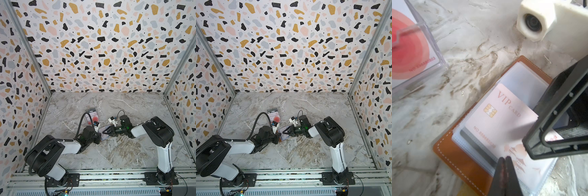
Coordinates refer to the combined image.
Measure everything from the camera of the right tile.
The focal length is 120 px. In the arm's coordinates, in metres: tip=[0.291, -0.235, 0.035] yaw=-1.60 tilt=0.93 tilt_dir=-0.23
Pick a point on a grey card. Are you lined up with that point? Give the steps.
Grey card: pixel (474, 138)
Spot straight below the gripper: (497, 164)
Offset right in the image ≈ -0.026 m
Offset up in the image ≈ 0.021 m
Image right, in the arm's axes = (cos(yaw), sin(yaw)) = (cos(-1.60), sin(-1.60)) = (-0.029, -1.000)
Image up, in the arm's axes = (-sin(yaw), cos(yaw)) = (1.000, -0.029)
Move = offset right · image right + offset up · image up = -0.026 · (-0.029, -1.000) + 0.021 · (1.000, -0.029) = (0.022, 0.025) m
Goal = tip + move = (0.291, -0.235) + (0.022, 0.025) = (0.313, -0.210) m
Length of the move = √(0.022² + 0.025²) = 0.033 m
Lined up (within 0.02 m)? 0.033 ≥ 0.02, so no
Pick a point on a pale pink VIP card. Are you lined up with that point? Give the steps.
Pale pink VIP card: pixel (502, 119)
Spot straight below the gripper: (497, 164)
Offset right in the image ≈ -0.001 m
Offset up in the image ≈ 0.036 m
Image right, in the arm's axes = (cos(yaw), sin(yaw)) = (cos(-1.60), sin(-1.60)) = (-0.029, -1.000)
Image up, in the arm's axes = (-sin(yaw), cos(yaw)) = (1.000, -0.029)
Move = offset right · image right + offset up · image up = -0.001 · (-0.029, -1.000) + 0.036 · (1.000, -0.029) = (0.036, 0.000) m
Goal = tip + move = (0.291, -0.235) + (0.036, 0.000) = (0.327, -0.235) m
Length of the move = √(0.036² + 0.000²) = 0.036 m
Lined up (within 0.02 m)? 0.036 ≥ 0.02, so no
